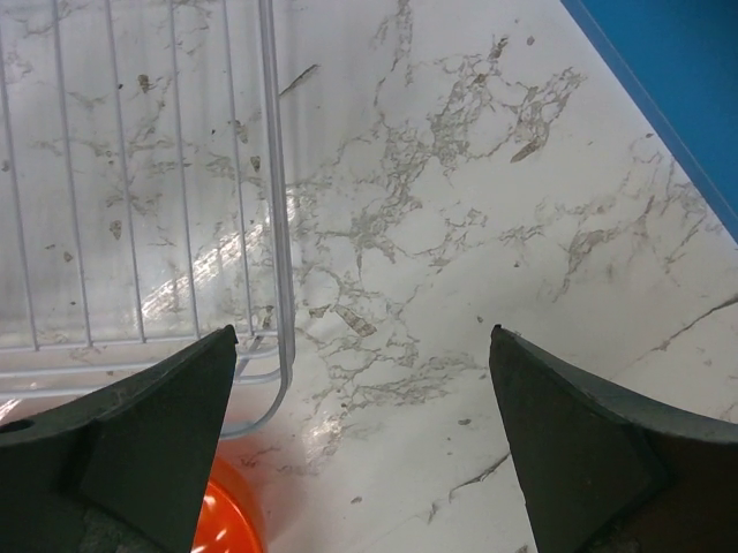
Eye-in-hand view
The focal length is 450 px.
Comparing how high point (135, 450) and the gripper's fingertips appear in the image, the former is lower.
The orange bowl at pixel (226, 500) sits 116 mm from the gripper's fingertips.
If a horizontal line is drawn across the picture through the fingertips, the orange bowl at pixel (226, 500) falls below it.
